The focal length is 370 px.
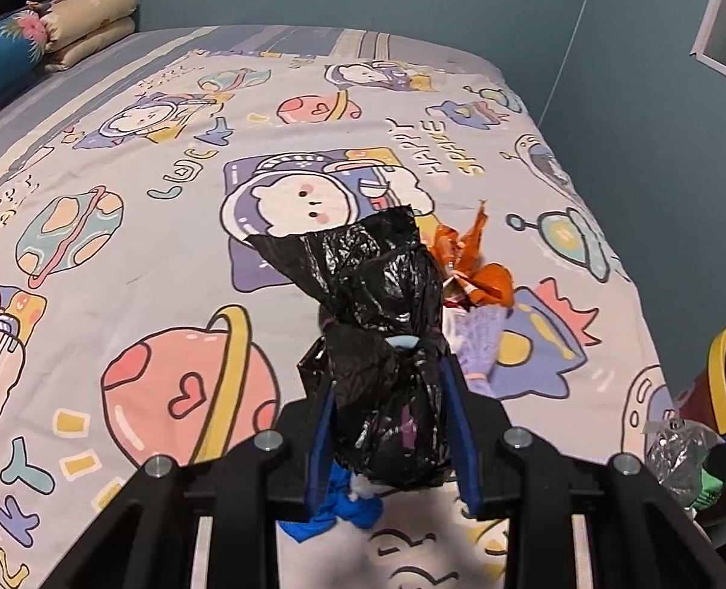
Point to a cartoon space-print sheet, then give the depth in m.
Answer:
[150, 206], 0.407 m

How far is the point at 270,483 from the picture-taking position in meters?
0.071

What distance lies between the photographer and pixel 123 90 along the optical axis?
0.675 meters

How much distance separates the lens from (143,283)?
332mm

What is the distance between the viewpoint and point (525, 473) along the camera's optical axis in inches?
2.59

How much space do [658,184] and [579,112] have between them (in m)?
0.601

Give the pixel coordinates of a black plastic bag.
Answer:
[384,328]

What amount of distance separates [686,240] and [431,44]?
1223 mm

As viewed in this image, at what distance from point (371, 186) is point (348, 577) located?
43.7 cm

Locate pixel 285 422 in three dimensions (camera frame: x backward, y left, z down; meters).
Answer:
(-0.093, 0.021, 0.034)

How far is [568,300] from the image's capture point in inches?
15.02

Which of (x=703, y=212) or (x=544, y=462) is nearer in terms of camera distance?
(x=544, y=462)

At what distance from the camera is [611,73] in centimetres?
89.9

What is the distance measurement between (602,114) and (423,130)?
88.3 cm

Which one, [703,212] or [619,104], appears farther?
[619,104]

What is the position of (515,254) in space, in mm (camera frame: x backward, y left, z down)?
(-421, -185, -48)

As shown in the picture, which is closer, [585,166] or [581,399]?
[581,399]

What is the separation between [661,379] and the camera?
32.4cm

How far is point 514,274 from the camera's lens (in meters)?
0.399
